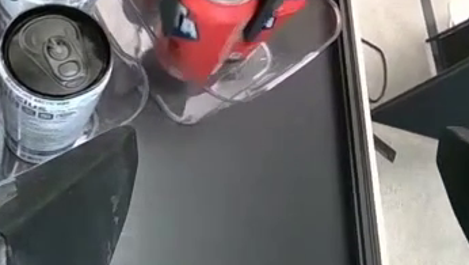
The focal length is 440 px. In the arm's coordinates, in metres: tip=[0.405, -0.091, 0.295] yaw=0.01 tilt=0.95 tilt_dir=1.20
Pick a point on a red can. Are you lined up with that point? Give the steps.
Red can: at (199, 23)
Where the gripper would land if lowered vertically: (85, 257)
Error right in the picture ~ 0.030 m
Error up in the picture ~ 0.146 m
Picture right, in the arm's axes = (cos(yaw), sin(yaw)) = (cos(0.01), sin(0.01)) = (1.000, 0.010)
Picture up, in the arm's axes = (-sin(yaw), cos(yaw)) = (-0.010, 1.000)
Move = error right * picture right + error up * picture up = 0.030 * (1.000, 0.010) + 0.146 * (-0.010, 1.000) = (0.029, 0.146) m
Goal = tip + move = (0.405, -0.091) + (0.029, 0.146) = (0.434, 0.055) m
Length of the move = sqrt(0.029**2 + 0.146**2) = 0.149 m
Lined up (within 0.02 m)? 0.149 >= 0.02, so no
